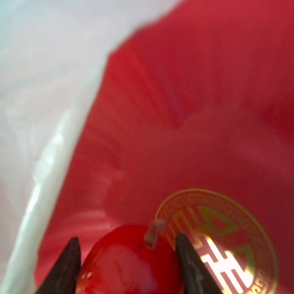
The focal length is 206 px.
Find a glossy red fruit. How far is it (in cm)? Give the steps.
Pixel: (128, 273)
Opposite edges: (80, 272), (180, 272)
Apparent size = 180 − 80 = 100 px
True size ≈ 3.5 cm
Depth = focal length × true size / apparent size = 206 × 3.5 / 100 = 7.2 cm
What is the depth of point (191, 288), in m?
0.066
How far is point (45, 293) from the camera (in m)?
0.062
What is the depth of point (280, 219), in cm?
8.7
